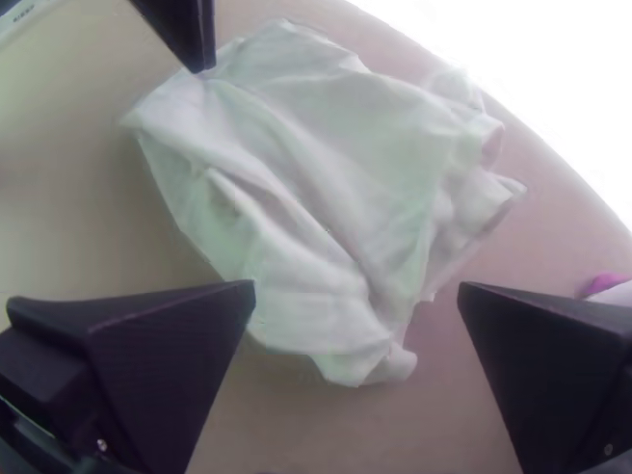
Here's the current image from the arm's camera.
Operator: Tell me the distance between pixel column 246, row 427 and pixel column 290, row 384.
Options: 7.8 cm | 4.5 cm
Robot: 4.5 cm
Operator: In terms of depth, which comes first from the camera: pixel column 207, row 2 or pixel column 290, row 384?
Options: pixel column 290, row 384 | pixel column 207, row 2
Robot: pixel column 207, row 2
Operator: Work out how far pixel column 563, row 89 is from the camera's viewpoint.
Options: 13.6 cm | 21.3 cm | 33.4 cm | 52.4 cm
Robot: 33.4 cm
